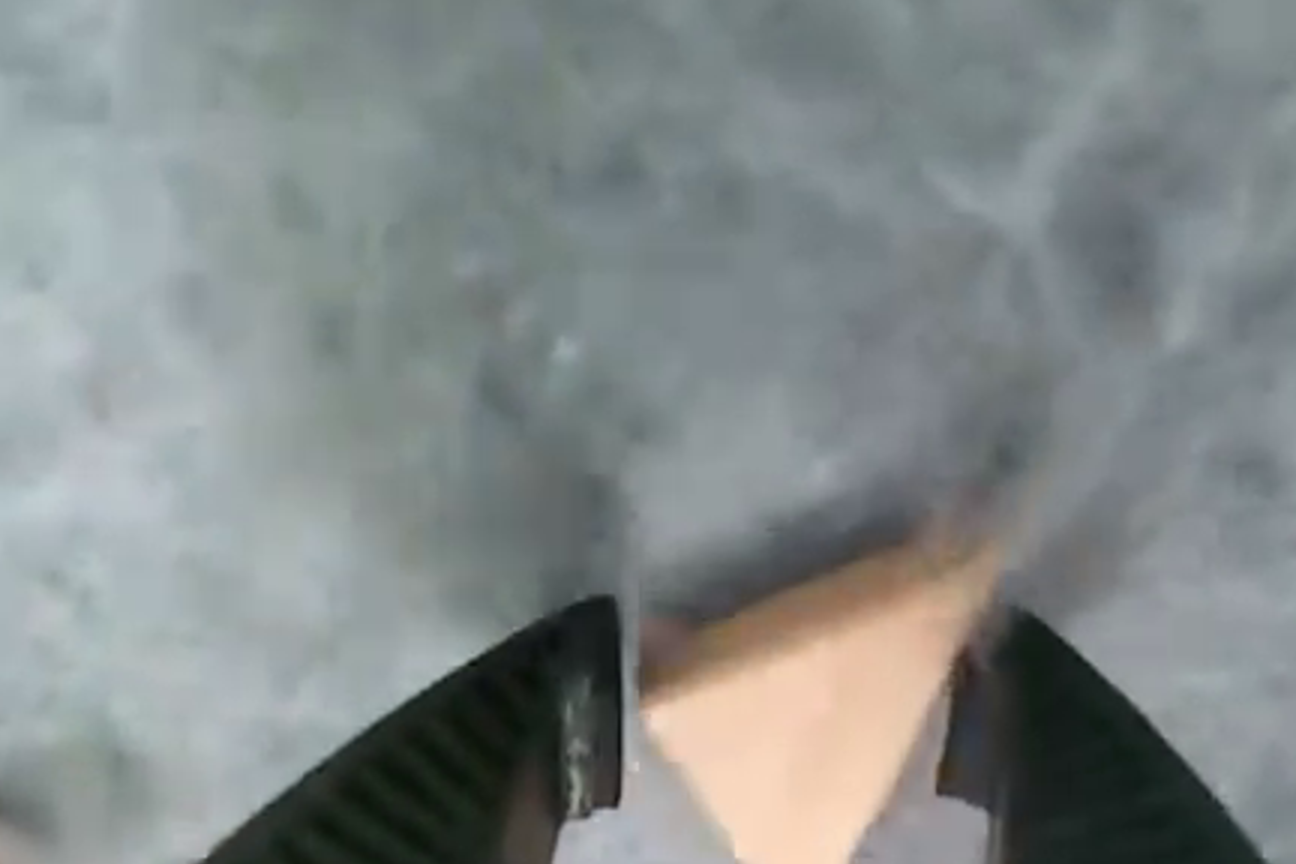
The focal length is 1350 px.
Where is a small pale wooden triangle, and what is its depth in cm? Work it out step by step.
Position in the image: (790, 709)
Opposite edges: (700, 632), (907, 753)
Apparent size = √((907 − 700)² + (753 − 632)²) = 240 px
Physical size ≈ 2.2 cm
Depth = focal length × physical size ÷ apparent size = 1350 × 2.2 ÷ 240 = 12.4 cm
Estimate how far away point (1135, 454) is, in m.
0.115
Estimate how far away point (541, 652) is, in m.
0.115
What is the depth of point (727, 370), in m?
0.112
